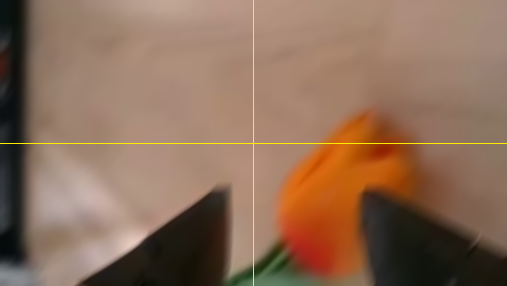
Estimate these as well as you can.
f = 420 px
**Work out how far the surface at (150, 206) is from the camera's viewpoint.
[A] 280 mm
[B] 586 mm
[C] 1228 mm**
[A] 280 mm

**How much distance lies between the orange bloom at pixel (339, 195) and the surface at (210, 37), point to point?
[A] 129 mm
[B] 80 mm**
[A] 129 mm

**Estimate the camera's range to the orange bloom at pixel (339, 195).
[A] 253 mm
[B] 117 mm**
[B] 117 mm

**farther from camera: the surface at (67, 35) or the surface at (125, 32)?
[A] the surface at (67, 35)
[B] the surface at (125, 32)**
[A] the surface at (67, 35)

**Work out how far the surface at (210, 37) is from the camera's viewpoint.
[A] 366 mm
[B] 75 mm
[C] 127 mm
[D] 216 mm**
[D] 216 mm

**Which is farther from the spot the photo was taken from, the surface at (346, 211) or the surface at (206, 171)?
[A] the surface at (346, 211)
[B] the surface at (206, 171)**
[B] the surface at (206, 171)

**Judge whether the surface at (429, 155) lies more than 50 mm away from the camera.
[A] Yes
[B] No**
[A] Yes

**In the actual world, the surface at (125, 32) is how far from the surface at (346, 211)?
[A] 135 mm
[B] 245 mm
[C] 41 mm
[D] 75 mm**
[B] 245 mm

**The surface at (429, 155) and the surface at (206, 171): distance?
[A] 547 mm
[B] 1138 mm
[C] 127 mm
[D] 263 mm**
[C] 127 mm

